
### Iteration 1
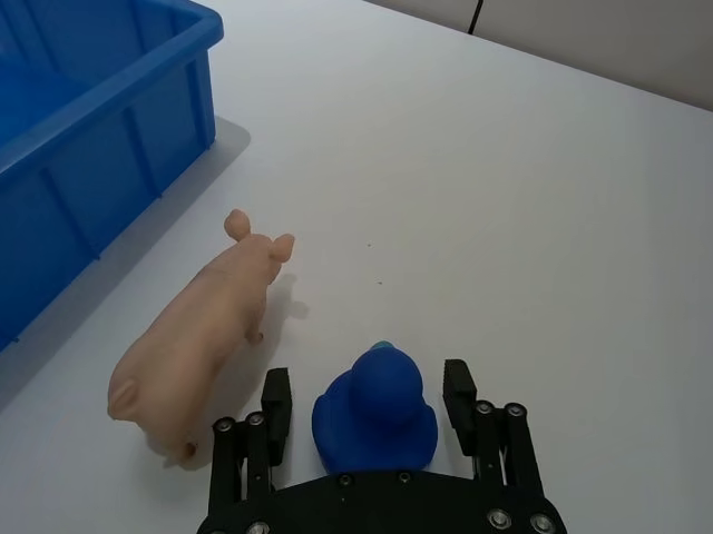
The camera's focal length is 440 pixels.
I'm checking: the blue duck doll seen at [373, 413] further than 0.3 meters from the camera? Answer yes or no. no
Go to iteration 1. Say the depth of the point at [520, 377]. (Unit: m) 0.204 meters

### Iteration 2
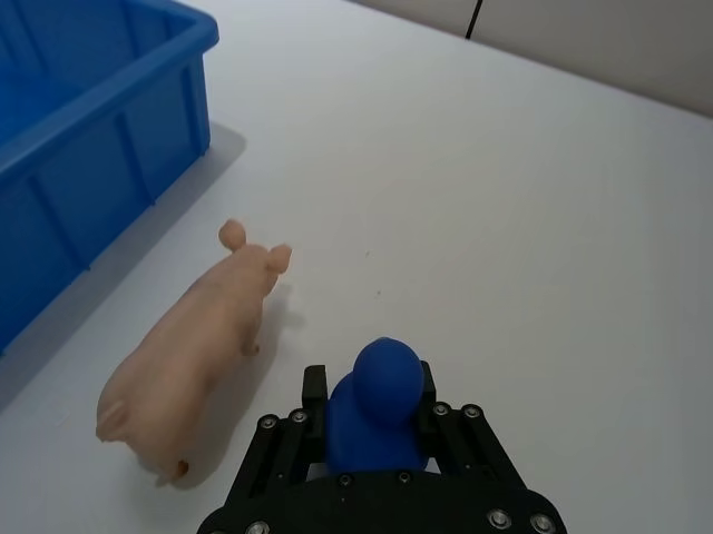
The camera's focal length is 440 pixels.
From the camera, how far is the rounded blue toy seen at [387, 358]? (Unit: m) 0.148 meters
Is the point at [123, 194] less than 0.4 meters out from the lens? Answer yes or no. yes

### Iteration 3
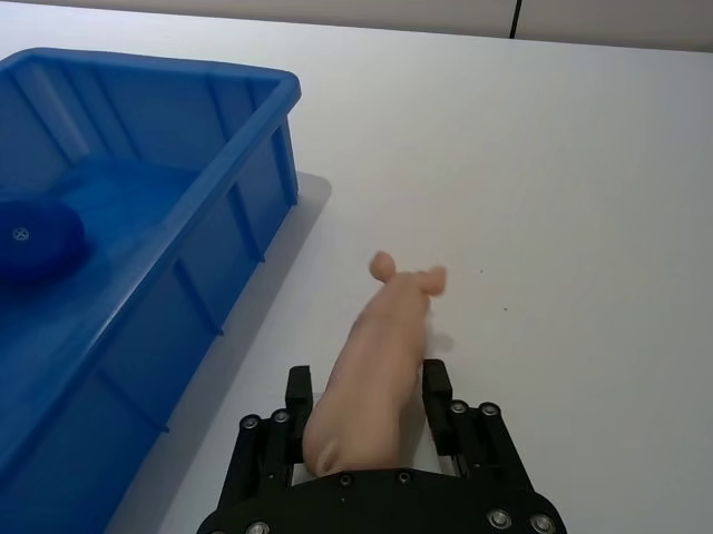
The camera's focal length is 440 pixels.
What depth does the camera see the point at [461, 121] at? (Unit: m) 0.322 meters
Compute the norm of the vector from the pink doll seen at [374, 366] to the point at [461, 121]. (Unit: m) 0.238 meters
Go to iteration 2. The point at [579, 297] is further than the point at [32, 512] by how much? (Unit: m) 0.095 meters
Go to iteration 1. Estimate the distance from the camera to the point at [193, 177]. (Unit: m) 0.252 meters
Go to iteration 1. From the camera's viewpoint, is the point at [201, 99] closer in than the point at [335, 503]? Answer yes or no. no
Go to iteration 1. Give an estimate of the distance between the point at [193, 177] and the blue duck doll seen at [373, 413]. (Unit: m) 0.176 meters
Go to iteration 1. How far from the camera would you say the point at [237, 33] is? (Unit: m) 0.358 meters
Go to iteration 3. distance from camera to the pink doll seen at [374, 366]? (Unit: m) 0.144 meters
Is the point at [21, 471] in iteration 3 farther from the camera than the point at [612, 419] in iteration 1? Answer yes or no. no
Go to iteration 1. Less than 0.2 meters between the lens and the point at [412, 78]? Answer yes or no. no
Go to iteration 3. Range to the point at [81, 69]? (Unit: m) 0.251 meters
